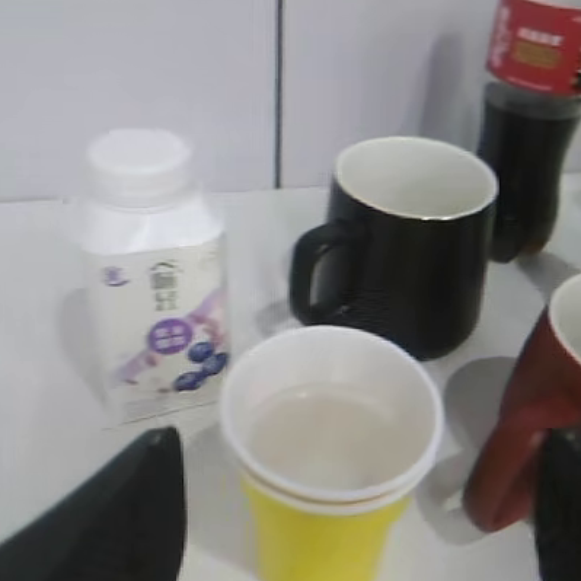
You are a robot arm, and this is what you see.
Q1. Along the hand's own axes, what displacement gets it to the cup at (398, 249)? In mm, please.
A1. 22 mm right, 30 mm down, 214 mm forward

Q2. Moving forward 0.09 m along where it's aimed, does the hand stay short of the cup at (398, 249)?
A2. yes

